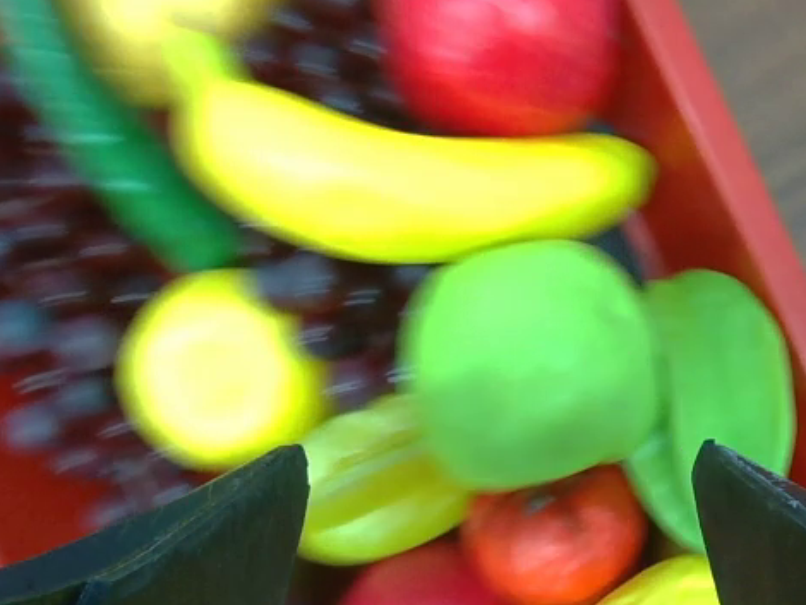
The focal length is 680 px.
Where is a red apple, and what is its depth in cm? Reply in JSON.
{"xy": [503, 43], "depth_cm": 19.0}
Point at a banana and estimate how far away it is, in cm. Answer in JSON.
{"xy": [336, 184], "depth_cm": 17.9}
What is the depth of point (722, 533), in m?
0.130
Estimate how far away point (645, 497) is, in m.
0.224
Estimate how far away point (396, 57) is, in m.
0.205
